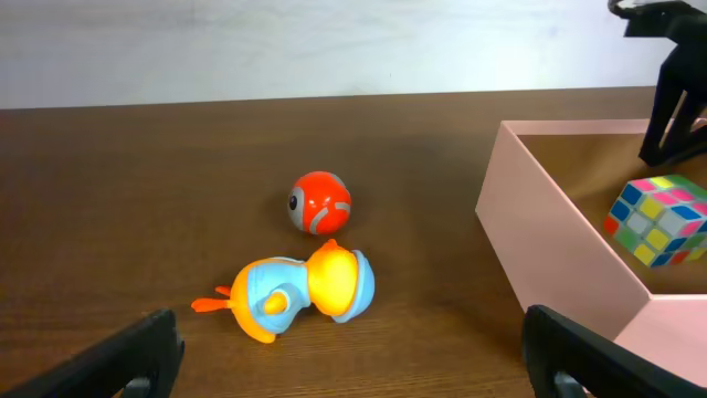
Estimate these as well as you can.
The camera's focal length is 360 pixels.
Counting sideways only, which of the red ball or the cube located at (656, 219) sits farther from the right side of the frame?
The red ball

If the robot must leave behind whichever item appears nearer the top of the photo, which of the orange-and-blue duck toy or the red ball does it take?
The orange-and-blue duck toy

If the photo were rotated 180 degrees, which side of the orange-and-blue duck toy would the cube located at (656, 219) be on, right or left?
Left

